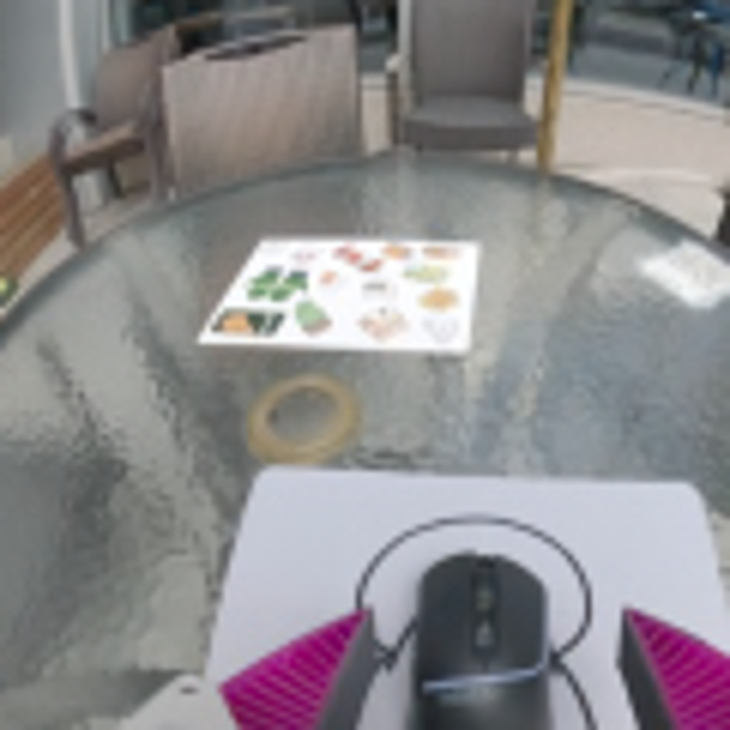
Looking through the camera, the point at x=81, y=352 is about 43.4 centimetres away.
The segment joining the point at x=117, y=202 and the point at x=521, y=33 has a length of 237.8 centimetres.
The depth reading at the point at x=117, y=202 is 283.4 centimetres.
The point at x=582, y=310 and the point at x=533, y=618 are 26.9 centimetres apart.
